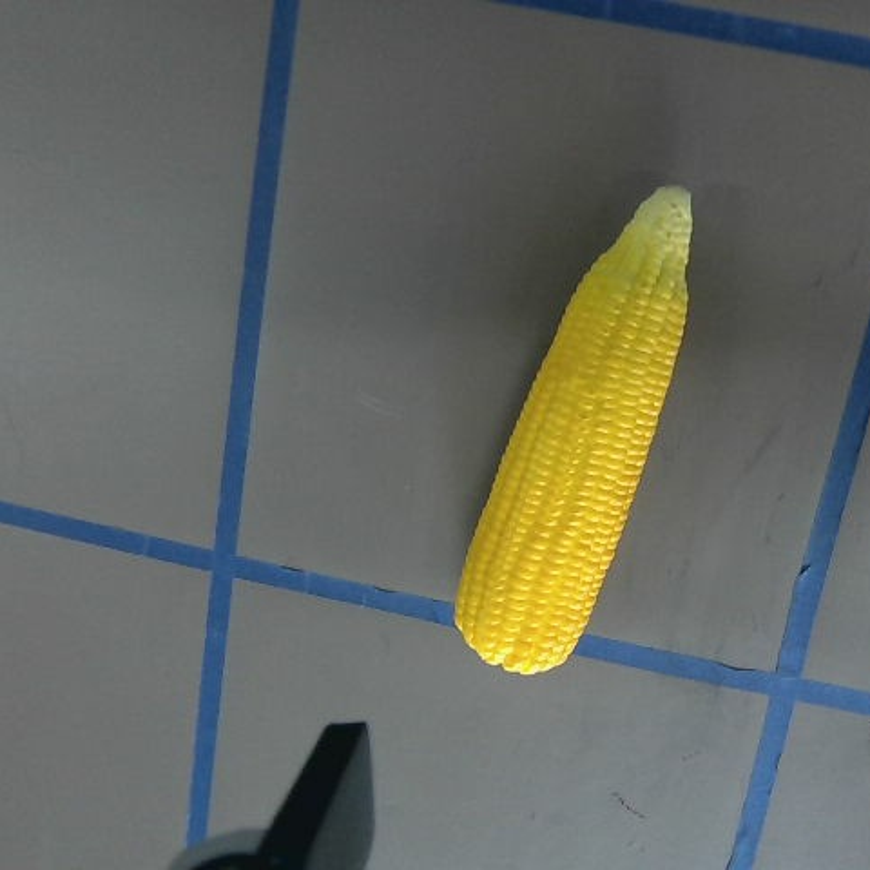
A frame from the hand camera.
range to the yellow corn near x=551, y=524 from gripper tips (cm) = 13
